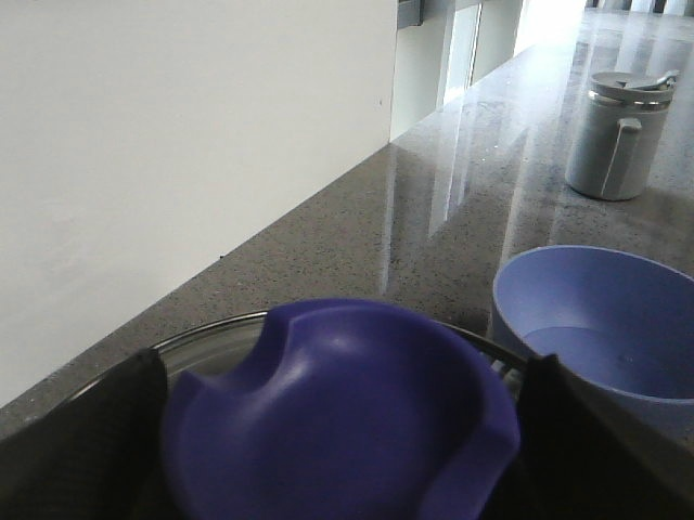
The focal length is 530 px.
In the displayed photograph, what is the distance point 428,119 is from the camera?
0.844 meters

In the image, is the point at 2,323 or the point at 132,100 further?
the point at 132,100

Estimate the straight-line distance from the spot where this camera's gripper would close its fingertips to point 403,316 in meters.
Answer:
0.021

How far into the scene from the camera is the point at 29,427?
80mm

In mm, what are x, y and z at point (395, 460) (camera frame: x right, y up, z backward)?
(9, -40, -98)

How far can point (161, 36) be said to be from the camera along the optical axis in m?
0.354

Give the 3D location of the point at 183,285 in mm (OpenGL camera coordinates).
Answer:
(-135, -39, -442)

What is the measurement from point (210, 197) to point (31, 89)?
17.1 centimetres

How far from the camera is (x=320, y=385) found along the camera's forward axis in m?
0.112

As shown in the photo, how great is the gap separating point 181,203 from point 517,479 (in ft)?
1.166

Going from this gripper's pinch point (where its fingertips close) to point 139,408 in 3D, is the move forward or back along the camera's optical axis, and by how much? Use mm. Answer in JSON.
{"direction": "back", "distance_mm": 18}

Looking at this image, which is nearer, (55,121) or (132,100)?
(55,121)

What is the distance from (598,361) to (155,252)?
0.329 m

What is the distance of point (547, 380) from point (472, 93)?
3.102 ft

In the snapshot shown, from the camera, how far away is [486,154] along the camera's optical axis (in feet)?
2.380

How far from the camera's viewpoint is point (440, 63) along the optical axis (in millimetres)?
1544

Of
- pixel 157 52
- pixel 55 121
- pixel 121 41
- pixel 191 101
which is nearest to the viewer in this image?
pixel 55 121

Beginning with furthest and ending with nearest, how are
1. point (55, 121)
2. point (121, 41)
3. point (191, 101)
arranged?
point (191, 101), point (121, 41), point (55, 121)

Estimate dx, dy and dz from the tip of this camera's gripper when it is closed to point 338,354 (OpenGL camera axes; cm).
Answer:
(-0.2, 0.7, -0.1)

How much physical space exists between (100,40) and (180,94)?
72mm

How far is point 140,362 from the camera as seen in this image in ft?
0.334

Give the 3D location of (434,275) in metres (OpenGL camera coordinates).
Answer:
(0.077, -0.033, -0.473)

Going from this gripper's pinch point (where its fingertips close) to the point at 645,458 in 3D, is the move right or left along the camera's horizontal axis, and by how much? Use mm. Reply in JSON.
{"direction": "right", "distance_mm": 42}

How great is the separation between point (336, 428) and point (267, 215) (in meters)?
0.436

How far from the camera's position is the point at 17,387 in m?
0.334

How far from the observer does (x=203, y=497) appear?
0.272 ft

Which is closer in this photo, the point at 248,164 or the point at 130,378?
the point at 130,378
